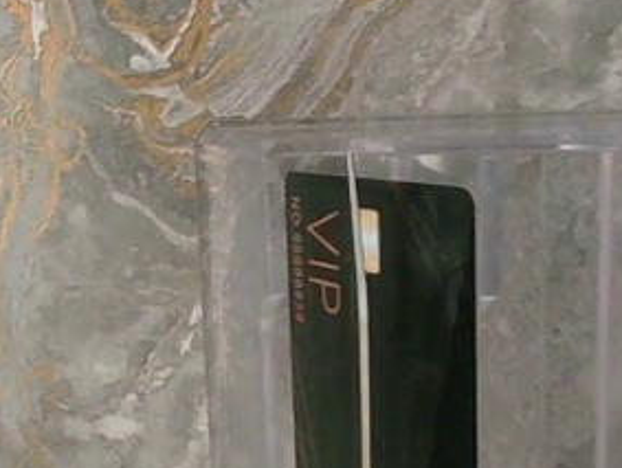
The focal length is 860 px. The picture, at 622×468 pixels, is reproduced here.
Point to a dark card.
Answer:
(416, 350)

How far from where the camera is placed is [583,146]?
173mm

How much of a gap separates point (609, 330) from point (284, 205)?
0.07 m

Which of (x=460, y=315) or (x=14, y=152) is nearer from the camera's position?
(x=460, y=315)

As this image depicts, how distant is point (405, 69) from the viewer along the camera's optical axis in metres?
0.17

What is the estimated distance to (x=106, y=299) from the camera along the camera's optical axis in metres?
0.18

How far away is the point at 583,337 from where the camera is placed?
17.9 centimetres

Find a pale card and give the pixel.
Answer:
(361, 328)

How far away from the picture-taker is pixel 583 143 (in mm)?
173

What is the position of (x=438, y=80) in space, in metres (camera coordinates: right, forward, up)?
(0.026, 0.172, 0.031)

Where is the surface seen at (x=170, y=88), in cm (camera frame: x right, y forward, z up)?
(-2.8, 17.5, 2.9)

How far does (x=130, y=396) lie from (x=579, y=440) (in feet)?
0.32

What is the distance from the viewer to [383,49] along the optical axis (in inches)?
6.76

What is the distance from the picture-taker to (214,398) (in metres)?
0.18

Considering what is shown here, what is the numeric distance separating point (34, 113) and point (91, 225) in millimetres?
25

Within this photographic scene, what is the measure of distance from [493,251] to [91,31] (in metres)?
0.09

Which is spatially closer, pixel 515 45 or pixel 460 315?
pixel 460 315

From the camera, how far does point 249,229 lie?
7.00 inches
